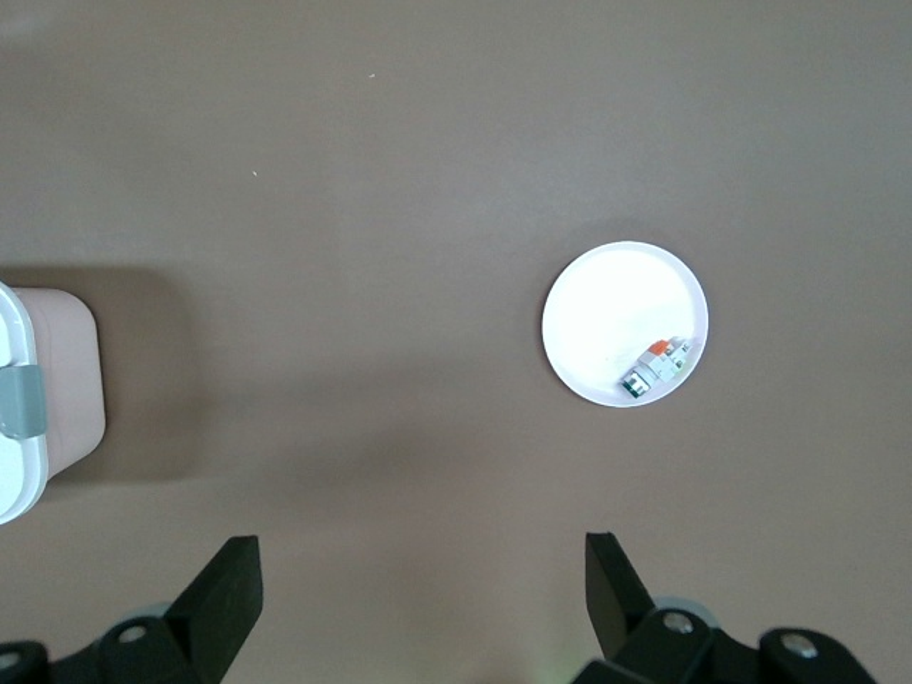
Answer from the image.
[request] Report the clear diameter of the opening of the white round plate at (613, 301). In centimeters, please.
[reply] about 17 cm
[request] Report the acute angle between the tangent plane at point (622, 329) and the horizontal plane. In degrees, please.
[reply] about 1 deg
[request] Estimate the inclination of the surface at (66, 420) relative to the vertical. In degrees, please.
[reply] about 12 deg
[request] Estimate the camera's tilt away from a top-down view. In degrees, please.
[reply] about 7 deg
